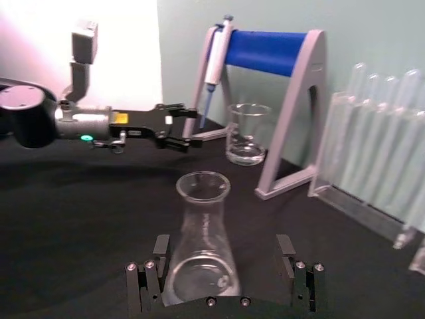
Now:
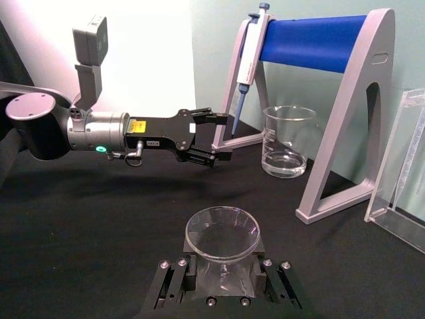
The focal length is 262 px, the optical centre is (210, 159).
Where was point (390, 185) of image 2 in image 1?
[328, 168]
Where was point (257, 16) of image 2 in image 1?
[223, 26]
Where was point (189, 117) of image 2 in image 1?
[165, 111]
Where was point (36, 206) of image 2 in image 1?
[17, 193]
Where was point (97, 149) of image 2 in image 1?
[82, 138]
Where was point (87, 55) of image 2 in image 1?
[82, 55]
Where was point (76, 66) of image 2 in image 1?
[71, 63]
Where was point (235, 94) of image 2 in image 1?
[203, 92]
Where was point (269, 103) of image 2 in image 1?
[232, 101]
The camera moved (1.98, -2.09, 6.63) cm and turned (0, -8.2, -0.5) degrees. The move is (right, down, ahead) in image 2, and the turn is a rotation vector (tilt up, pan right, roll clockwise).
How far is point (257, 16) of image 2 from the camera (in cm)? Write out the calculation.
Match in image 1: (223, 26)
Lens distortion: small
With the camera's turn undone = (223, 26) rotated by (0, 8.2, 0.5) degrees = (262, 24)
Parallax in y = 24 - 16 = 8 px, too small to triangulate
Depth ≈ 44.2 cm
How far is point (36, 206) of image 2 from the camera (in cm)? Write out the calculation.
Match in image 1: (17, 193)
Lens distortion: small
With the camera's turn undone = (17, 193) rotated by (0, 8.2, 0.5) degrees = (69, 189)
Parallax in x = 69 - 36 = 33 px
Pixels from centre = 69 - 210 = -141 px
Depth = (focal length * move right - pixels from centre * move ahead) / parallax = (262 * 1.98 - (-141) * 6.63) / 33 = (518.76 - (-934.83)) / 33 = 1453.59 / 33 = 44.0 cm
